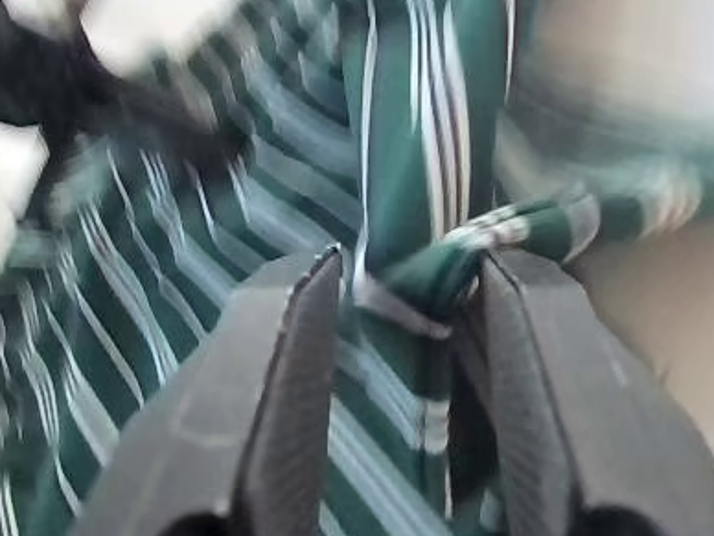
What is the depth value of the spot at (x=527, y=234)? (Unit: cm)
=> Approximately 11.3 centimetres.
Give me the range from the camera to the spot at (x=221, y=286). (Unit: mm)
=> Somewhere near 220 millimetres.
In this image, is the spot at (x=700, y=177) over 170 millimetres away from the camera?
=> no
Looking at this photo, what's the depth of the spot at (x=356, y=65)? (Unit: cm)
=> Approximately 18.9 centimetres.
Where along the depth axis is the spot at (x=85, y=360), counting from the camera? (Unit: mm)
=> It's about 250 millimetres away.
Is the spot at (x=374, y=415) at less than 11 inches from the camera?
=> yes
